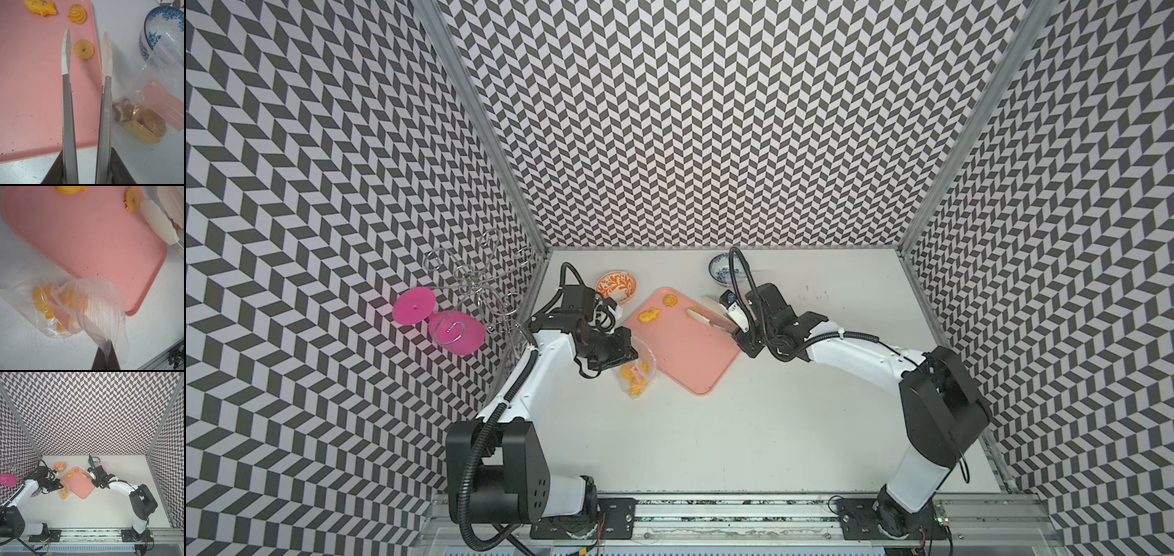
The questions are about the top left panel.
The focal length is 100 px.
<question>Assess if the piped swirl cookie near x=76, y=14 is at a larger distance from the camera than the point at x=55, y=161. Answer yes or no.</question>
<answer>yes</answer>
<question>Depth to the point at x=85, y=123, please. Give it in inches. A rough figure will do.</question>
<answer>about 7 in</answer>
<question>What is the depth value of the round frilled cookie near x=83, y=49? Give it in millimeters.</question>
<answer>about 219 mm</answer>
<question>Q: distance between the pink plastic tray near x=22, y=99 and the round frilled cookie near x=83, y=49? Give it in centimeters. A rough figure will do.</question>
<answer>about 15 cm</answer>
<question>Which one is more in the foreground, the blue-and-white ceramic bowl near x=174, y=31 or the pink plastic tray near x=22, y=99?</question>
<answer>the pink plastic tray</answer>
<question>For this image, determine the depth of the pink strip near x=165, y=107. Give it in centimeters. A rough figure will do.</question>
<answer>about 17 cm</answer>
